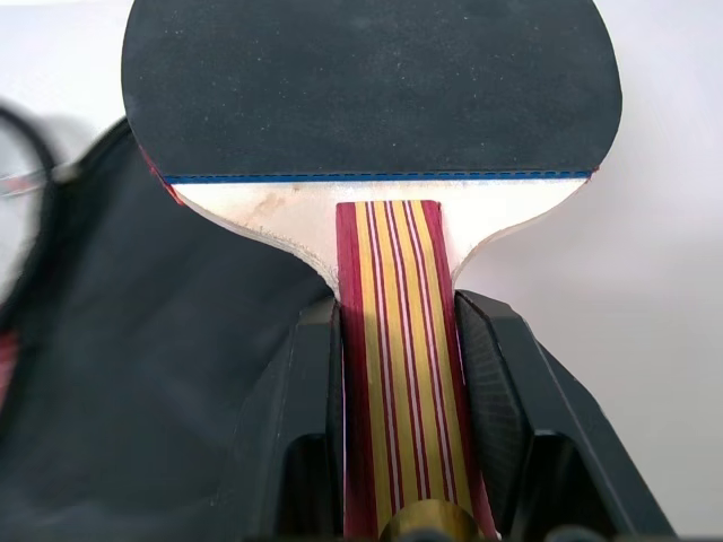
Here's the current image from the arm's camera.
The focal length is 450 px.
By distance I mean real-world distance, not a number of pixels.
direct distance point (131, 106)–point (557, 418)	11.8 centimeters.
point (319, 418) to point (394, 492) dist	2.5 centimeters.
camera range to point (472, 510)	7.7 centimeters.
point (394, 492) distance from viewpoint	7.5 centimeters.
